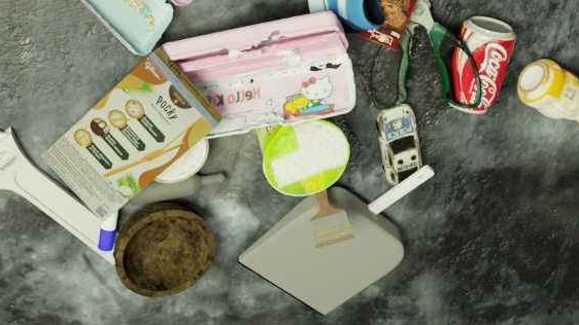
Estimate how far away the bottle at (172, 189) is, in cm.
111.6
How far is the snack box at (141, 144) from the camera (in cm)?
102.0
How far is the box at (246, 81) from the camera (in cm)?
100.5
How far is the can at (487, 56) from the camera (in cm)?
112.3
